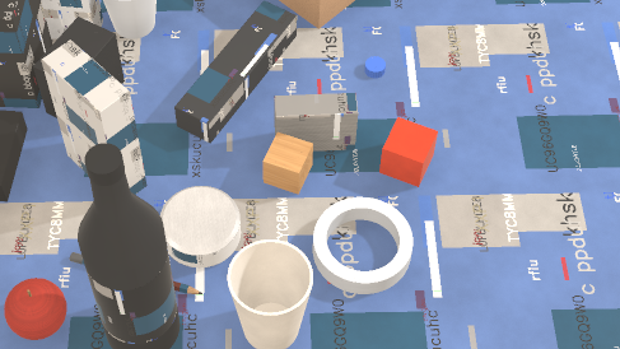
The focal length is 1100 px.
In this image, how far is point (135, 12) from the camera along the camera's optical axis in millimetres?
1273

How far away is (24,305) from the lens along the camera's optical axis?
1057 mm

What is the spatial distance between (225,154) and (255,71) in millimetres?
105

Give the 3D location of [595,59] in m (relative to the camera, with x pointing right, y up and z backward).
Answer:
(0.337, 0.137, -1.318)

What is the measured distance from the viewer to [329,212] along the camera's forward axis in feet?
3.813

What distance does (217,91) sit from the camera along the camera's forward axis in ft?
4.037

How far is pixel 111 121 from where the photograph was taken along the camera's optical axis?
42.17 inches

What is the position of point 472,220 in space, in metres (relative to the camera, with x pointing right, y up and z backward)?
(0.174, -0.050, -1.189)

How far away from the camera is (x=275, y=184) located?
120.2 centimetres

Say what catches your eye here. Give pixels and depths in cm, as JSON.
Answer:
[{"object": "bottle", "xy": [127, 261], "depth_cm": 93.0}]

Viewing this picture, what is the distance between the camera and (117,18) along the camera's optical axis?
4.221 ft

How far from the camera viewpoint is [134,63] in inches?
51.20
